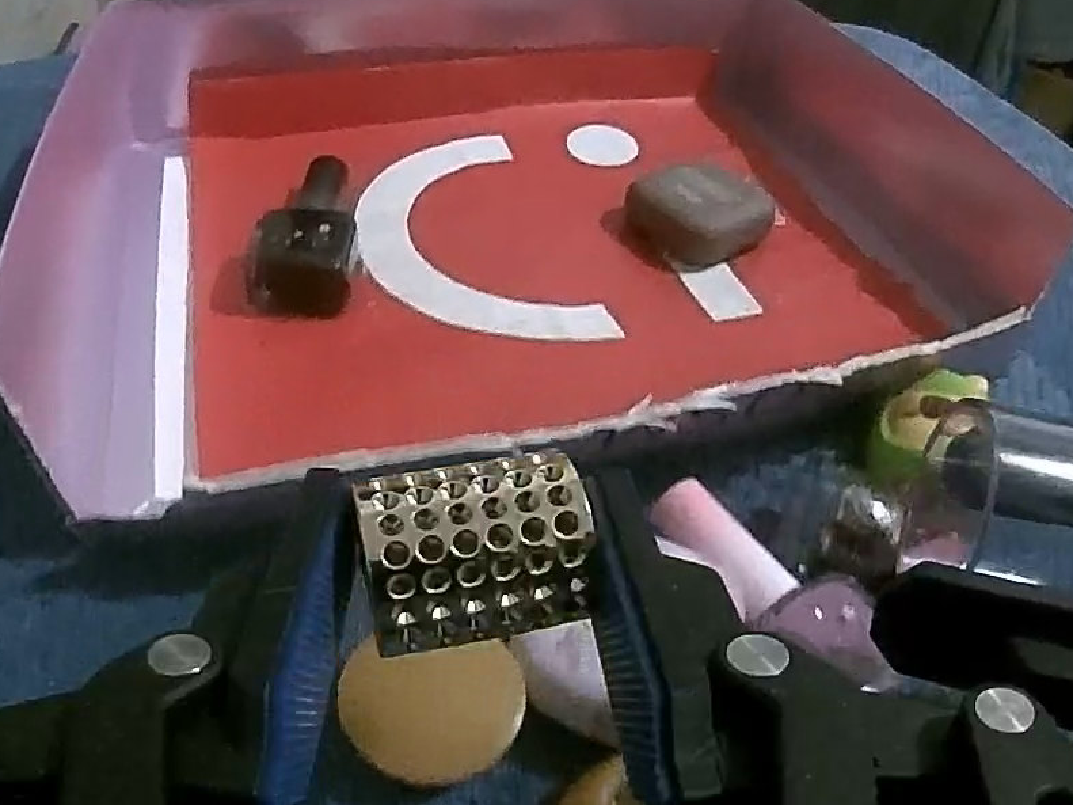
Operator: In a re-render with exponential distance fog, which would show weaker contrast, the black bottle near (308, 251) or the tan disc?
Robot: the black bottle
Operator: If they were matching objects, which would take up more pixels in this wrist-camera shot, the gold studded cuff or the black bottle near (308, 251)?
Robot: the gold studded cuff
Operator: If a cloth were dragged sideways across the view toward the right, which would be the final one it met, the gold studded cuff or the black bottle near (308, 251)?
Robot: the gold studded cuff
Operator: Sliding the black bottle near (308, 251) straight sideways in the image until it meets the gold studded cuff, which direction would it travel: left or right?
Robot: right
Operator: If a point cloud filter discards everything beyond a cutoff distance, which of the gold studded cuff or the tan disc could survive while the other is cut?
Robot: the gold studded cuff
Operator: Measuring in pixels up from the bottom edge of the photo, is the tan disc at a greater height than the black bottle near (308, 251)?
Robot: no
